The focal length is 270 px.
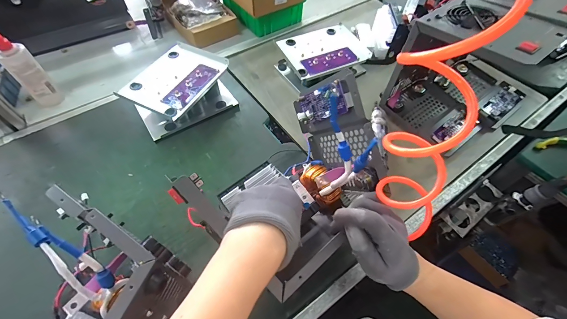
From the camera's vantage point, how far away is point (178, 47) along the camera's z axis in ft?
2.12

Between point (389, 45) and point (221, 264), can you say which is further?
point (389, 45)

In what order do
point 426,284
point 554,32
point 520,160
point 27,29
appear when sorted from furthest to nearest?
1. point 27,29
2. point 520,160
3. point 554,32
4. point 426,284

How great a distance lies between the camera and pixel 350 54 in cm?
65.7

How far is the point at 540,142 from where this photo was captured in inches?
23.09

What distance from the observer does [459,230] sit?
0.52 m

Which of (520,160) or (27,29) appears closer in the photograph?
(520,160)

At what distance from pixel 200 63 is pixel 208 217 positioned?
449mm

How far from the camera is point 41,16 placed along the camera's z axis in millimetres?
702

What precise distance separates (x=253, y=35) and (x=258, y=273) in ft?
2.38

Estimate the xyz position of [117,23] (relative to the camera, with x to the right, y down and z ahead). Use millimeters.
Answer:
(-486, -397, 800)

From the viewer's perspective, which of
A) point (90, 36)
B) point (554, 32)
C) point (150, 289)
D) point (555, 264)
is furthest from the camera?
point (555, 264)

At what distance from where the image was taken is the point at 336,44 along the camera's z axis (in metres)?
0.68

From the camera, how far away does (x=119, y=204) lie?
0.49 metres

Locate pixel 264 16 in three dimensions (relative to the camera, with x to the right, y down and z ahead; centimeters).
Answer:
(-5.3, -39.0, 74.6)

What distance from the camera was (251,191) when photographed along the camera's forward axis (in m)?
0.31

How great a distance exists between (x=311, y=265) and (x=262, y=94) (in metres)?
0.47

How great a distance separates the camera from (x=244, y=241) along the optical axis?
255 mm

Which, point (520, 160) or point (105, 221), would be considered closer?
point (105, 221)

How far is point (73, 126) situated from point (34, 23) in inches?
12.93

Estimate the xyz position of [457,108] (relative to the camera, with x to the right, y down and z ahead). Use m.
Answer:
(0.401, -0.118, 0.630)

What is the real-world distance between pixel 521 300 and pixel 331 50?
935 millimetres

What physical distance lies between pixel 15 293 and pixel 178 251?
294 millimetres
